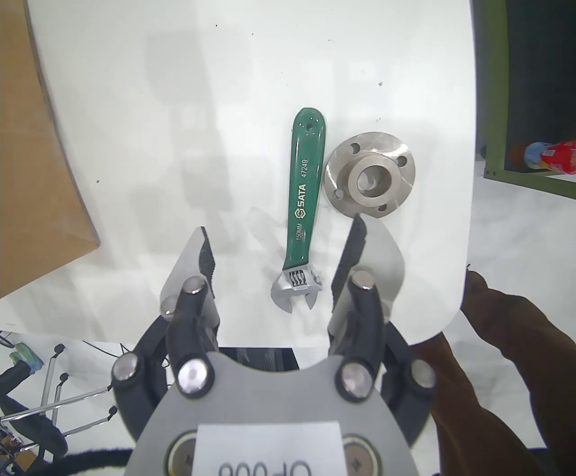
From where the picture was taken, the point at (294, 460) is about 47mm away.
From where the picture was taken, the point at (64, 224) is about 186mm away.
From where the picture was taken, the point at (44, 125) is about 170mm away.
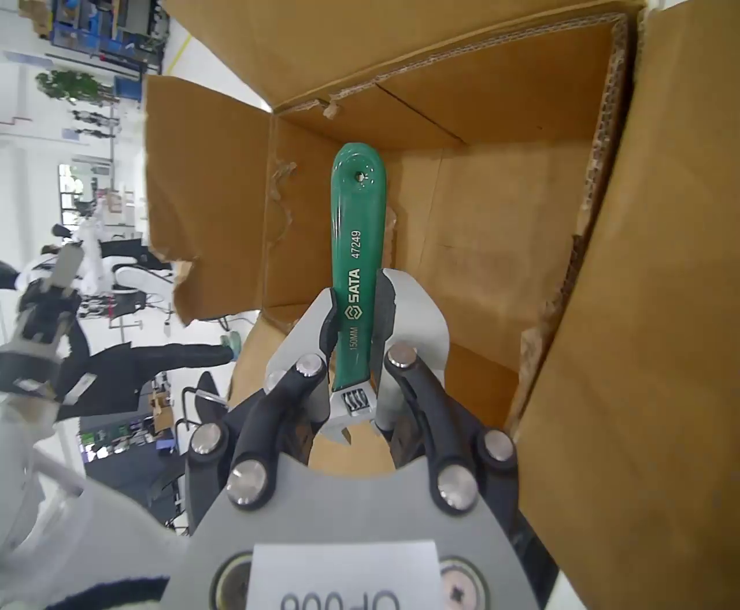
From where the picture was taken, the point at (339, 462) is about 216mm away.
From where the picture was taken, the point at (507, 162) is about 263mm away.
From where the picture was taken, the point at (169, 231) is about 256mm away.
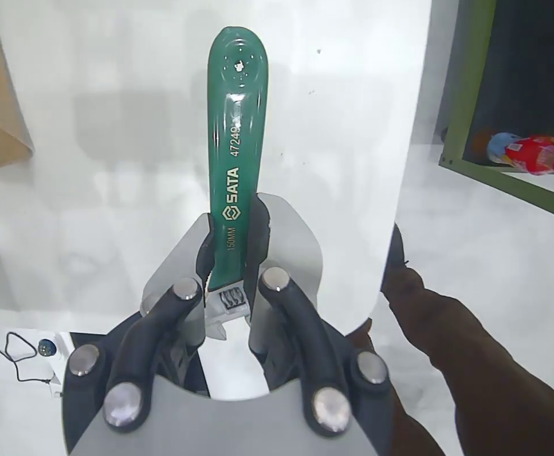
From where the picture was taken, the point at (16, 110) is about 143mm away.
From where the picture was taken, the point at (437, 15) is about 649mm away.
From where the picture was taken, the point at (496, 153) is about 605mm away.
